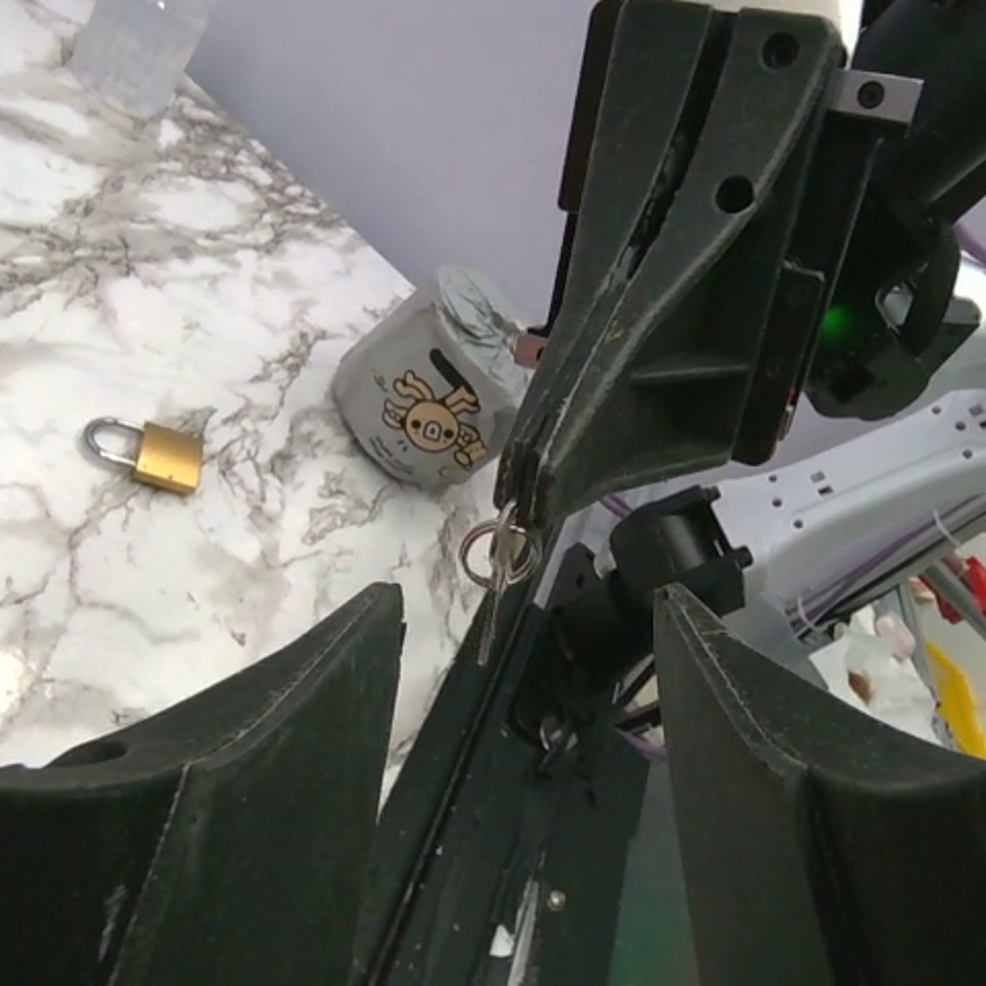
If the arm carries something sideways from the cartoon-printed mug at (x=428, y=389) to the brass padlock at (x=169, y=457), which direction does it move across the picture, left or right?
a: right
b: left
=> b: left
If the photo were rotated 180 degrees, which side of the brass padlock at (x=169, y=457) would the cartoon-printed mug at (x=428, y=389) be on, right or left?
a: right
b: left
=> b: left
